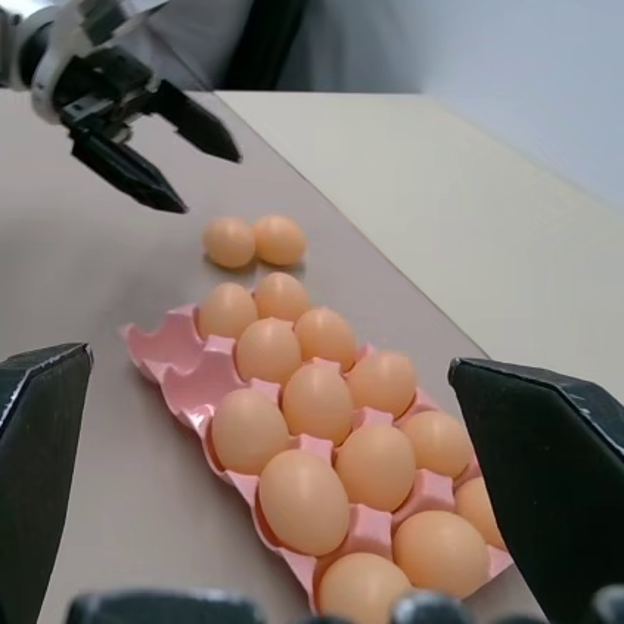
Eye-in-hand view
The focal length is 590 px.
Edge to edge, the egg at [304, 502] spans 1.5 in.
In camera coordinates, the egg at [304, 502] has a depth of 10.2 in.
